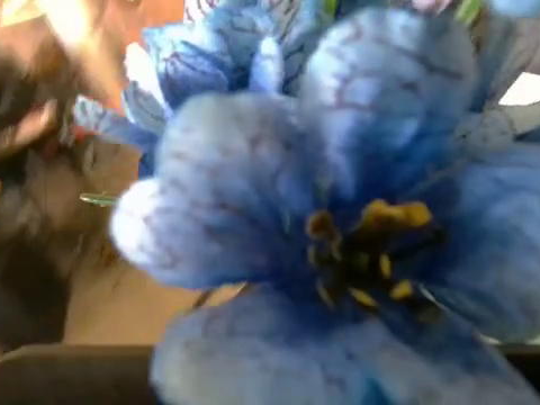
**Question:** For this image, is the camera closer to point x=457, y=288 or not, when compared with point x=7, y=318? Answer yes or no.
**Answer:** yes

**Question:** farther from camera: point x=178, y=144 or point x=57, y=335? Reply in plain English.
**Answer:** Given point x=178, y=144 and point x=57, y=335, the farther one from the lens is point x=57, y=335.

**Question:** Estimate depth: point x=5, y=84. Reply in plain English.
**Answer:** Point x=5, y=84 is at a depth of 104.9 inches.

